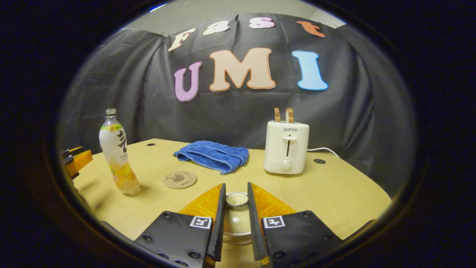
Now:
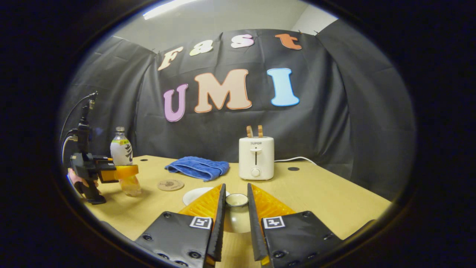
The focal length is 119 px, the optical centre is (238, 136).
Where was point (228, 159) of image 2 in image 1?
[247, 144]
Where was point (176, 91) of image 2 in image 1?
[189, 69]
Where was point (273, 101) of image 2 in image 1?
[299, 83]
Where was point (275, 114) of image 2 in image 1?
[302, 98]
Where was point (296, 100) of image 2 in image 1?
[325, 86]
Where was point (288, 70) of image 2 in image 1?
[315, 55]
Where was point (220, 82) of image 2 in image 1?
[239, 59]
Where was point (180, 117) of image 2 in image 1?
[193, 96]
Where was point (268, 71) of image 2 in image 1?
[293, 53]
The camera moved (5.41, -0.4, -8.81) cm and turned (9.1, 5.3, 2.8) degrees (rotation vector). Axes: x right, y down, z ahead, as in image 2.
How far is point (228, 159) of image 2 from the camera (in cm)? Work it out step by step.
Match in image 1: (247, 144)
Lens distortion: small
Without the rotation = (247, 144) rotated by (-9.1, -5.3, -2.8) degrees = (237, 163)
Disparity in x = 237 − 228 = 9 px, too small to triangulate
Depth ≈ 78.1 cm
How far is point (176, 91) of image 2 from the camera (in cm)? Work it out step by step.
Match in image 1: (189, 69)
Lens distortion: too large to triangulate
Depth ≈ 80.7 cm
